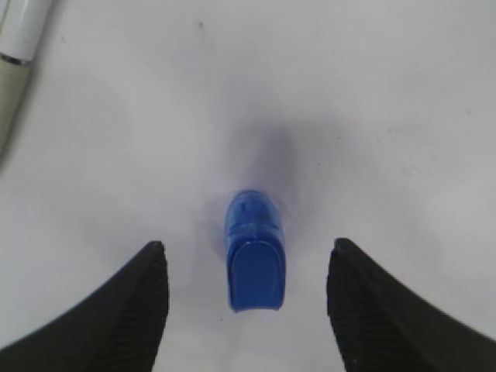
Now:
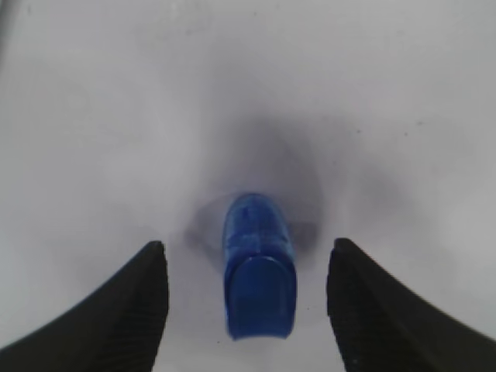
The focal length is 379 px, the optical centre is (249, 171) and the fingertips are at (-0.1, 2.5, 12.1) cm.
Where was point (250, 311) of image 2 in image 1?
[248, 287]
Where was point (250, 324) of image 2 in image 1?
[249, 298]
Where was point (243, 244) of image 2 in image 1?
[241, 231]
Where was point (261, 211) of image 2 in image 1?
[257, 205]
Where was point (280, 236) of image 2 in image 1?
[272, 225]
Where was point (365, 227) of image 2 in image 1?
[349, 217]
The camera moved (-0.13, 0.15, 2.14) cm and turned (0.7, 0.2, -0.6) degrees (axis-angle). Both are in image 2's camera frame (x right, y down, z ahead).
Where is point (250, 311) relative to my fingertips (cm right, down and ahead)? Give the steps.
Same point in image 1: (248, 287)
Lens distortion: small
Corrected for the turn = (248, 287) rotated by (-0.7, -0.2, 0.6) degrees = (245, 292)
Parallax in y = 292 - 311 = -19 px
Pixels from centre = 292 - 171 = 121 px
Depth = (focal length * move down - pixels from centre * move ahead) / parallax = (379 * 0.15 - 121 * 2.14) / (-19) = (56.85 - 258.94) / (-19) = -202.09 / (-19) = 10.6 cm
Right of the camera = (x - centre x) * depth / focal length = (250 - 249) * 10.6 / 379 = 0.0 cm
Down from the camera = (y - centre y) * depth / focal length = (311 - 171) * 10.6 / 379 = 3.9 cm
From the fingertips = (right, down, depth) - fingertips = (0.0, 3.9, 10.6) - (-0.1, 2.5, 12.1) = (0.1, 1.4, -1.5) cm
Would the fingertips close on that exact spot? yes
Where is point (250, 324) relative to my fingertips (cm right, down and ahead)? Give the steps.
Same point in image 1: (249, 298)
Lens distortion: small
Corrected for the turn = (249, 298) rotated by (-0.7, -0.2, 0.6) degrees = (246, 303)
Parallax in y = 303 - 324 = -21 px
Pixels from centre = 303 - 171 = 132 px
Depth = (focal length * move down - pixels from centre * move ahead) / parallax = (379 * 0.15 - 132 * 2.14) / (-21) = (56.85 - 282.48) / (-21) = -225.63 / (-21) = 10.7 cm
Right of the camera = (x - centre x) * depth / focal length = (250 - 249) * 10.7 / 379 = 0.0 cm
Down from the camera = (y - centre y) * depth / focal length = (324 - 171) * 10.7 / 379 = 4.3 cm
From the fingertips = (right, down, depth) - fingertips = (0.0, 4.3, 10.7) - (-0.1, 2.5, 12.1) = (0.1, 1.8, -1.4) cm
Would the fingertips close on that exact spot? yes
